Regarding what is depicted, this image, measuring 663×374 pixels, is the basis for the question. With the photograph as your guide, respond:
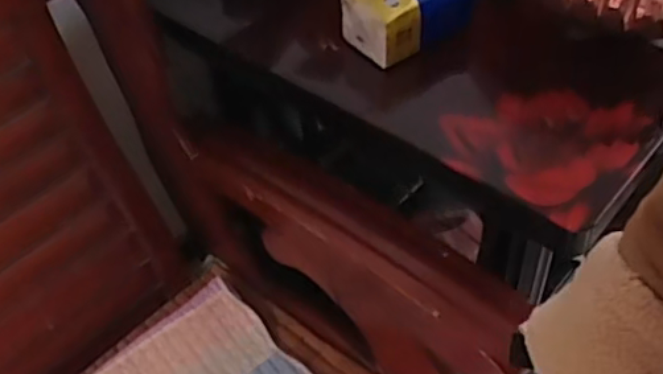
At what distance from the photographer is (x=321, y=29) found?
1174mm

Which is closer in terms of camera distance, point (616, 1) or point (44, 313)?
point (616, 1)

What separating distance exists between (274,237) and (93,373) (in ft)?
1.111

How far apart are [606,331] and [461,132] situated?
47.4cm

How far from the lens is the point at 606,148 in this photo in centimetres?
85.9

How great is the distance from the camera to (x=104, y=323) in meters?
1.117

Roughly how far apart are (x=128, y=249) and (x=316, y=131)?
0.340 m

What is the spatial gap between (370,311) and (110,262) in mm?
405

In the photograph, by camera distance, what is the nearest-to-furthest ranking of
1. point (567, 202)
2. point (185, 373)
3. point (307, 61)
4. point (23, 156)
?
point (567, 202) < point (23, 156) < point (185, 373) < point (307, 61)

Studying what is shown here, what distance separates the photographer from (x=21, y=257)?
3.328ft

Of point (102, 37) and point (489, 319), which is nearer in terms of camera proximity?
point (489, 319)

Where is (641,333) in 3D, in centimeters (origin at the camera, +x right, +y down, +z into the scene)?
(17.5, 8.3, 41.5)

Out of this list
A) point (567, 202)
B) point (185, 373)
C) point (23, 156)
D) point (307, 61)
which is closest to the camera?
point (567, 202)

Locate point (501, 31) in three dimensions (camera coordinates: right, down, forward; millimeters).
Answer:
(238, -217, 1036)

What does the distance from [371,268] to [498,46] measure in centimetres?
39.3

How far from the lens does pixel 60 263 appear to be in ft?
3.439

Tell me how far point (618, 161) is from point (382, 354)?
396 millimetres

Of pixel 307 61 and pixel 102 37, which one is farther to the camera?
pixel 307 61

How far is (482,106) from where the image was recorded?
112.9 centimetres

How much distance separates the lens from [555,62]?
109.5 cm

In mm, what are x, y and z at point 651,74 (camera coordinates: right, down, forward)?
(489, -171, 1125)

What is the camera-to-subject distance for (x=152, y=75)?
109.2 cm

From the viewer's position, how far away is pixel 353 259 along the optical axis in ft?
2.965
